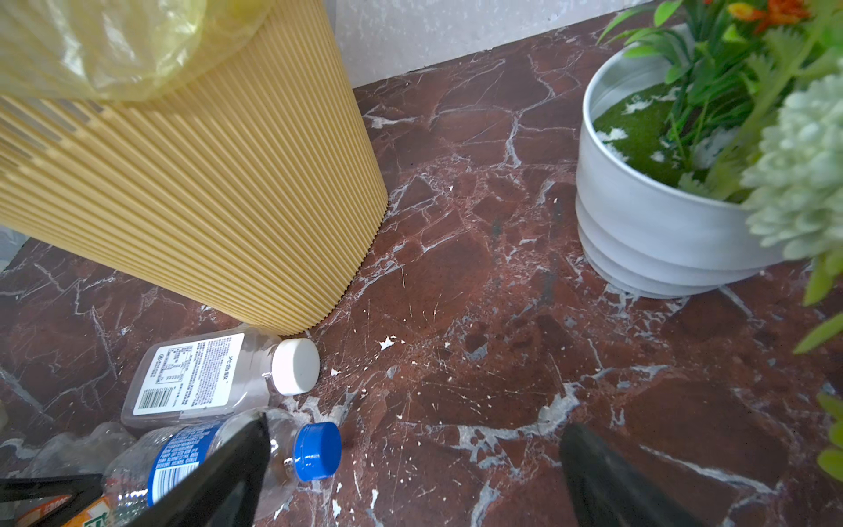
For a straight-on approach to the blue screw cap at column 317, row 451, shift the end effector six centimetres to the left and nine centimetres down.
To line the gripper up with the white plant pot at column 668, row 244, it should move thirteen centimetres to the right and three centimetres up.
Lining my fingers up with the blue-capped bottle at column 171, row 451 takes a sideways move of fifteen centimetres to the left.
The along-axis distance from the fingertips to the white plant pot at column 668, row 244 works out to seven centimetres.
